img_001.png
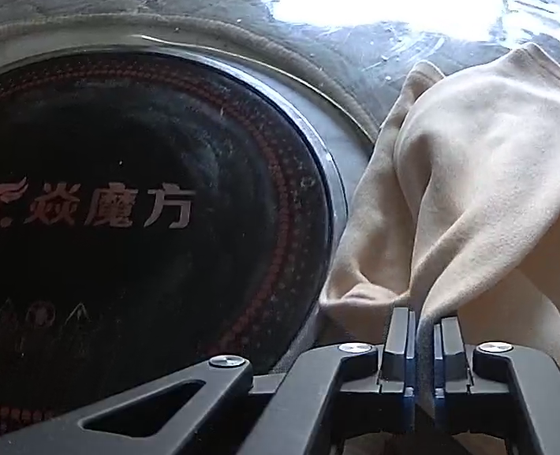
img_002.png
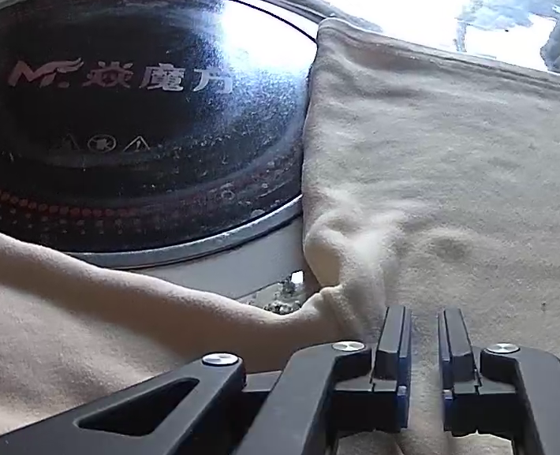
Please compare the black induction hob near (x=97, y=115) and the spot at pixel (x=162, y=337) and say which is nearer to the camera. spot at pixel (x=162, y=337)
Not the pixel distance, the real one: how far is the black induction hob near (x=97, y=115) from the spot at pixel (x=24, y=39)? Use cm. 8.6
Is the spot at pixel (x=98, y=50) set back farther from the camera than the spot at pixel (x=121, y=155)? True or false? true
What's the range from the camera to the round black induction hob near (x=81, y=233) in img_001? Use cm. 22.3
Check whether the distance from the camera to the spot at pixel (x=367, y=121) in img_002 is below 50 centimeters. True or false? true
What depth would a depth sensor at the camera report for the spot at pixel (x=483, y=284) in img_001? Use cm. 16.2
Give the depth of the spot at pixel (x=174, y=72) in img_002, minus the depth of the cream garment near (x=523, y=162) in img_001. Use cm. 5.8
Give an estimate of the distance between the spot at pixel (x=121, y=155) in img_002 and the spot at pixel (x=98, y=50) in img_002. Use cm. 8.8
